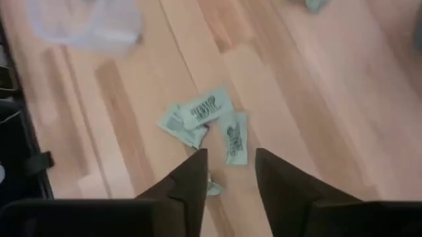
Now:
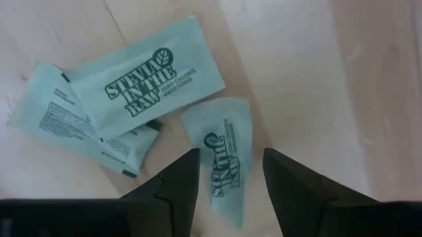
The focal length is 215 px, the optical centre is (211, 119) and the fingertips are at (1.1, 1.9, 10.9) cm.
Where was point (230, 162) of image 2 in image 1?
[237, 140]
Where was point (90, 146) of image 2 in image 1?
[181, 135]
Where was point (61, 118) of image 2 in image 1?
[173, 123]
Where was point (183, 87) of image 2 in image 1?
[218, 110]
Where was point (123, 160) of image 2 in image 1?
[192, 142]
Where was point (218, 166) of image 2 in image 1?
[232, 142]
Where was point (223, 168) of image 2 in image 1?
[234, 143]
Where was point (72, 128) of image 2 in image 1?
[176, 127]
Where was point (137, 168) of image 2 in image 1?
[198, 145]
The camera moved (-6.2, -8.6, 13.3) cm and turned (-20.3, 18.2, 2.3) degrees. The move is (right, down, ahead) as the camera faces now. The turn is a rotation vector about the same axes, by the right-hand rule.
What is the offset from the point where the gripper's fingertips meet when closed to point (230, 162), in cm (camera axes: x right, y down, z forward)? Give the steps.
Match in image 1: (237, 140)
Lens distortion: small
Corrected for the turn = (237, 140) rotated by (20.3, -18.2, -2.3) degrees = (166, 62)
Disparity in y = 62 - 162 = -100 px
Pixels from centre = 62 - 119 = -57 px
Depth = (focal length × move down - pixels from centre × move ahead) / disparity = (215 × (-8.6) - (-57) × 13.3) / (-100) = (-1849 - (-758.1)) / (-100) = -1090.9 / (-100) = 10.9 cm
Right of the camera = (x - centre x) × depth / focal length = (230 - 211) × 10.9 / 215 = 1.0 cm
Down from the camera = (y - centre y) × depth / focal length = (162 - 119) × 10.9 / 215 = 2.2 cm
Offset = (right, down, depth) - fingertips = (1.0, 2.2, 10.9) - (1.1, 1.9, 10.9) = (-0.1, 0.3, 0.0) cm
Is that point where the fingertips would close? yes
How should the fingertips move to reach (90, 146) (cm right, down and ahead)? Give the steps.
Match in image 1: (181, 135)
Lens distortion: small
Corrected for the turn = (181, 135) rotated by (20.3, -18.2, -2.3) degrees = (101, 57)
Disparity in y = 57 - 146 = -89 px
Pixels from centre = 57 - 119 = -62 px
Depth = (focal length × move down - pixels from centre × move ahead) / disparity = (215 × (-8.6) - (-62) × 13.3) / (-89) = (-1849 - (-824.6)) / (-89) = -1024.4 / (-89) = 11.5 cm
Right of the camera = (x - centre x) × depth / focal length = (90 - 211) × 11.5 / 215 = -6.5 cm
Down from the camera = (y - centre y) × depth / focal length = (146 - 119) × 11.5 / 215 = 1.4 cm
Offset = (right, down, depth) - fingertips = (-6.5, 1.4, 11.5) - (1.1, 1.9, 10.9) = (-7.6, -0.5, 0.6) cm
Is that point where the fingertips would close? no
